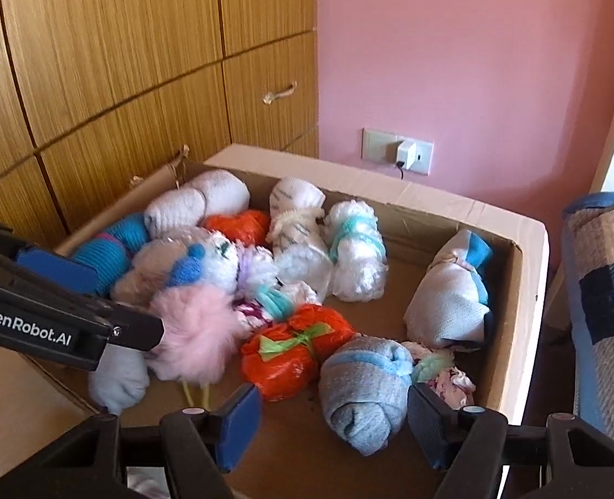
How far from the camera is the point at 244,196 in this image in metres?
0.352

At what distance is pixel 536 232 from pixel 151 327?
0.349m

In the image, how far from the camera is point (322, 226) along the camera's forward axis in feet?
1.037

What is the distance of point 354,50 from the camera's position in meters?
0.824

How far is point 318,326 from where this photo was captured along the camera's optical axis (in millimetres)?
229

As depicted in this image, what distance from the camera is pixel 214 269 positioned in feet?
0.841

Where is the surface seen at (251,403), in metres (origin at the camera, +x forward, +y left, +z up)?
(0.112, 0.016, -0.044)

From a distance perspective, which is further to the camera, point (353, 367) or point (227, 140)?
point (227, 140)

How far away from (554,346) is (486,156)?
475 mm

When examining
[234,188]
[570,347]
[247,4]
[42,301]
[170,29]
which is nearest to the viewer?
[42,301]

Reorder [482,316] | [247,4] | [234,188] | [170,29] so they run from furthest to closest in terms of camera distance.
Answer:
[247,4], [170,29], [234,188], [482,316]

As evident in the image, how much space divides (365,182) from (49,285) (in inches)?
12.74

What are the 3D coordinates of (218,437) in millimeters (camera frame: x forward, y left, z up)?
(90, 22, -44)

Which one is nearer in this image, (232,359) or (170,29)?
(232,359)

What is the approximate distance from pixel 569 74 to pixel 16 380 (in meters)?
0.942

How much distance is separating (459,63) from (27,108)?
2.477ft

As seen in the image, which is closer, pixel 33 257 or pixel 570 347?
pixel 33 257

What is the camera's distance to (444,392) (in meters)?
0.182

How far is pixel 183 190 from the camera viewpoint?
1.079 ft

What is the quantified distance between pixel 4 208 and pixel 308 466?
15.72 inches

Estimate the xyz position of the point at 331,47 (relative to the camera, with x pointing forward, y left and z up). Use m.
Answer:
(0.844, -0.047, 0.458)

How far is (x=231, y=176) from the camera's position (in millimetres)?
352

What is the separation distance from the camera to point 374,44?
0.798 meters
